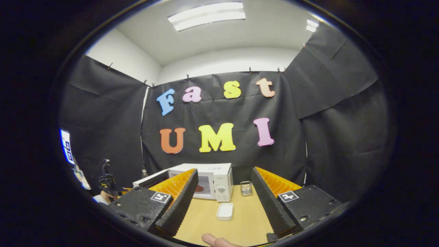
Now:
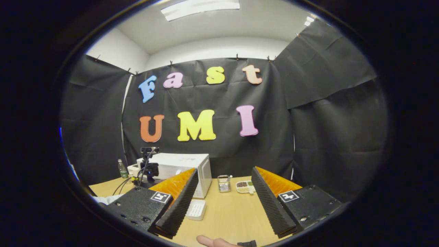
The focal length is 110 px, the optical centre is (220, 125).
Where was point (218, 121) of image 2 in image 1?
[237, 133]
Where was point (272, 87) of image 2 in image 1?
[284, 98]
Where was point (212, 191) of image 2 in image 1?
[237, 195]
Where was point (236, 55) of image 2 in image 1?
[249, 69]
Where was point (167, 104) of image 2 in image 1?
[187, 118]
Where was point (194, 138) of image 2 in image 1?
[215, 149]
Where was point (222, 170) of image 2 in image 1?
[243, 177]
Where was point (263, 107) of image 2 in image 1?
[277, 118]
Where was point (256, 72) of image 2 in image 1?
[269, 85]
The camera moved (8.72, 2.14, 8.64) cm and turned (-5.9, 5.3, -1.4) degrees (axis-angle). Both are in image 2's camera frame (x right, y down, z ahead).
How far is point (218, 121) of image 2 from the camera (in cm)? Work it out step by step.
In image 1: (237, 133)
Lens distortion: small
Corrected for the turn = (237, 133) rotated by (5.9, -5.3, 1.4) degrees = (227, 122)
Parallax in x = 227 − 218 = 9 px, too small to triangulate
Depth by eye ≈ 97.7 cm
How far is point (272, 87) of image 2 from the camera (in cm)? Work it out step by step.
In image 1: (284, 98)
Lens distortion: too large to triangulate
Depth by eye ≈ 98.2 cm
